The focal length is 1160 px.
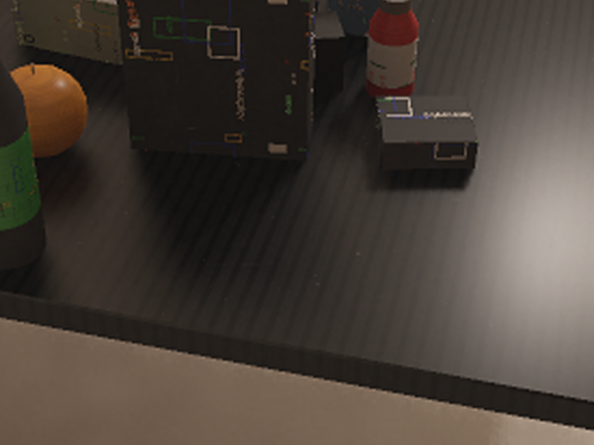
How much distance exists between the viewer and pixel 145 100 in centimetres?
101.4

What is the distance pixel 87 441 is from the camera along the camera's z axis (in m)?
1.78

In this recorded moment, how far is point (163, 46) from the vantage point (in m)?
0.98

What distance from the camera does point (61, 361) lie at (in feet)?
6.25

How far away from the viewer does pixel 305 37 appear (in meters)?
0.96
